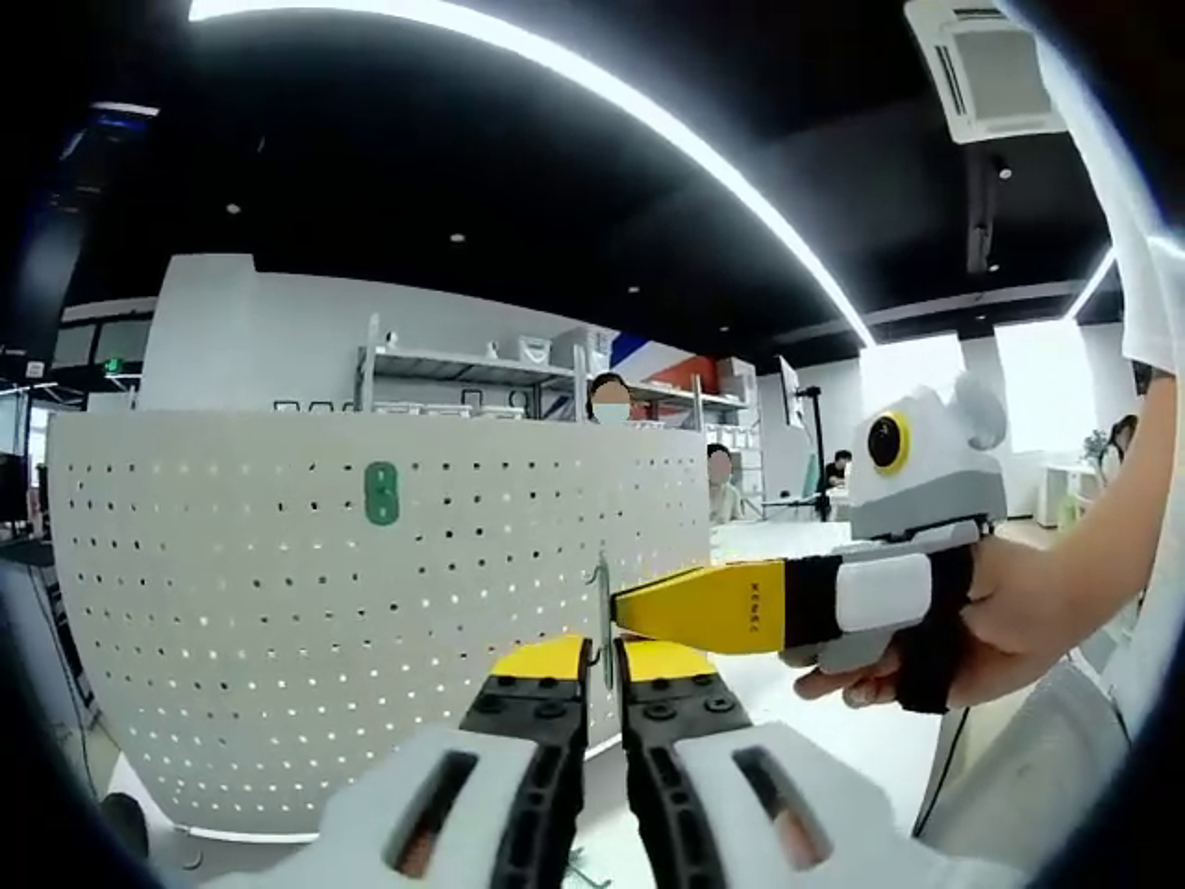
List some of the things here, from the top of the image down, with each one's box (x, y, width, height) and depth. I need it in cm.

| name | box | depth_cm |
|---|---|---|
| white storage box | [552, 326, 63, 52] | 304.9 |
| white storage box | [500, 335, 52, 32] | 269.4 |
| metal shelf | [374, 348, 200, 39] | 230.0 |
| white storage box | [718, 374, 41, 32] | 486.4 |
| metal shelf | [628, 382, 124, 27] | 338.1 |

